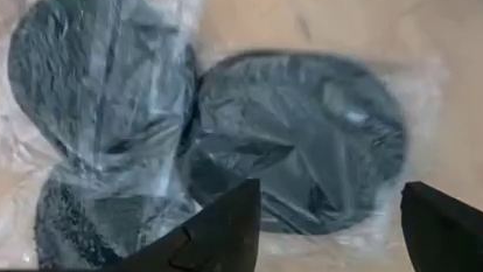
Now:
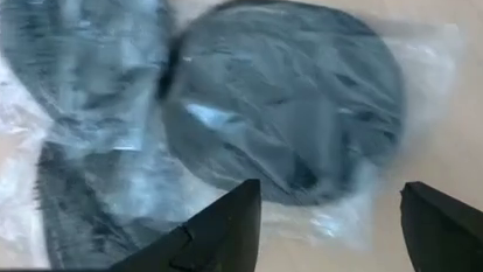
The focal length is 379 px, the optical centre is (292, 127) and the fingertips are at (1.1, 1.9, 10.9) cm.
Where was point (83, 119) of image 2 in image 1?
[101, 162]
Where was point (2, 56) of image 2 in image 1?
[13, 92]
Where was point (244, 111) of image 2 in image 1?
[262, 152]
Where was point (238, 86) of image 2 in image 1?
[256, 130]
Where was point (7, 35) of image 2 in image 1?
[22, 72]
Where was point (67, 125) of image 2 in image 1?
[82, 167]
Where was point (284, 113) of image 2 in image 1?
[299, 152]
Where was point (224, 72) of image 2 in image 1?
[244, 117]
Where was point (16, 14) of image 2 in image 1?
[31, 52]
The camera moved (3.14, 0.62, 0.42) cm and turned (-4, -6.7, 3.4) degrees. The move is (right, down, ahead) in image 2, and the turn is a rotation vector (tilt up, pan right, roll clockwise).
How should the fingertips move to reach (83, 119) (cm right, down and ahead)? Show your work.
Match in image 1: (101, 162)
Lens distortion: small
Corrected for the turn = (101, 162) rotated by (4, 6.7, -3.4) degrees = (156, 144)
Shift in x = 156 - 83 = 73 px
Pixels from centre = 156 - 292 = -136 px
Depth = (focal length × move right - pixels from centre × move ahead) / shift = (379 × 3.14 - (-136) × 0.42) / 73 = (1190.06 - (-57.12)) / 73 = 1247.18 / 73 = 17.1 cm
Right of the camera = (x - centre x) × depth / focal length = (83 - 292) × 17.1 / 379 = -9.4 cm
Down from the camera = (y - centre y) × depth / focal length = (119 - 127) × 17.1 / 379 = -0.4 cm
Offset = (right, down, depth) - fingertips = (-9.4, -0.4, 17.1) - (1.1, 1.9, 10.9) = (-10.5, -2.3, 6.2) cm
Between the fingers? no
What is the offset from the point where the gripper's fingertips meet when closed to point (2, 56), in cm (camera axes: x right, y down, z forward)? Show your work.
Match in image 1: (13, 92)
Lens distortion: small
Corrected for the turn = (13, 92) rotated by (4, 6.7, -3.4) degrees = (72, 83)
Shift in x = 72 - 2 = 70 px
Pixels from centre = 72 - 292 = -220 px
Depth = (focal length × move right - pixels from centre × move ahead) / shift = (379 × 3.14 - (-220) × 0.42) / 70 = (1190.06 - (-92.4)) / 70 = 1282.46 / 70 = 18.3 cm
Right of the camera ≈ -14.2 cm
Down from the camera ≈ -3.5 cm
Offset = (right, down, depth) - fingertips = (-14.2, -3.5, 18.3) - (1.1, 1.9, 10.9) = (-15.3, -5.4, 7.4) cm
Between the fingers? no
